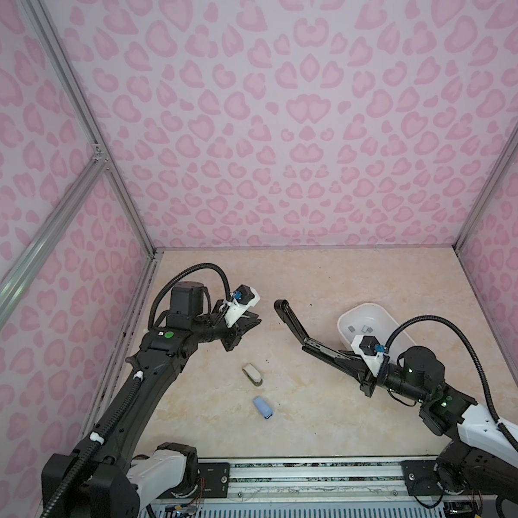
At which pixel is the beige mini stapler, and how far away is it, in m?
(249, 370), 0.896 m
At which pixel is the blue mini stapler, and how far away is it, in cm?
(266, 411), 82.1 cm
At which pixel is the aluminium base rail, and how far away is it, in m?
(277, 482), 0.759 m
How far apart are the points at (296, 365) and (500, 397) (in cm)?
55.7
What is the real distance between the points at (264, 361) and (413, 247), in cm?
72.9
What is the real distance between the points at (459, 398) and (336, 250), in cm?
71.8
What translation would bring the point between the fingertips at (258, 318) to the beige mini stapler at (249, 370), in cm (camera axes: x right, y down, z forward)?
-3.7, 15.8, 12.0
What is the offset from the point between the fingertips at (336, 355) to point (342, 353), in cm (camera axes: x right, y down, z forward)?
1.4, -0.6, -1.0
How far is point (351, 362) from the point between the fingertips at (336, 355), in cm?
5.3
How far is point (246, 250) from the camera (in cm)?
124.2
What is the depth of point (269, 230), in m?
1.203
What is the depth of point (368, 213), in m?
1.155
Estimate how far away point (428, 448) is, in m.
0.794
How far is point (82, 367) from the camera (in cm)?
88.8
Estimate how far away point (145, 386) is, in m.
0.489
